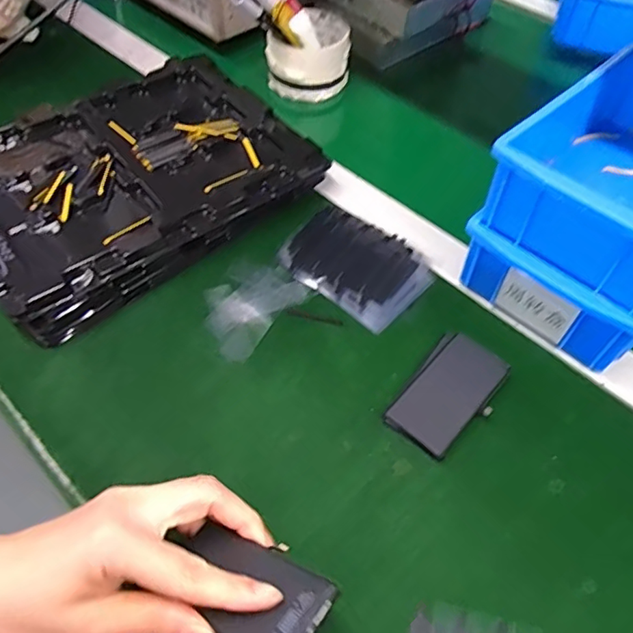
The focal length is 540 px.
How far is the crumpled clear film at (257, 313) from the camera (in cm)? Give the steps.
Opposite edges: (222, 355), (296, 281)
True span: about 7.9 cm
Apparent span = sqrt((296 - 222)^2 + (355 - 281)^2) = 105 px
Distance from the camera = focal length * true span / apparent span = 540 * 7.9 / 105 = 40.6 cm
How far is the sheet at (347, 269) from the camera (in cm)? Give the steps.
Opposite edges: (301, 226), (412, 303)
True span: about 10.7 cm
Apparent span = sqrt((412 - 301)^2 + (303 - 226)^2) = 135 px
Distance from the camera = focal length * true span / apparent span = 540 * 10.7 / 135 = 42.8 cm
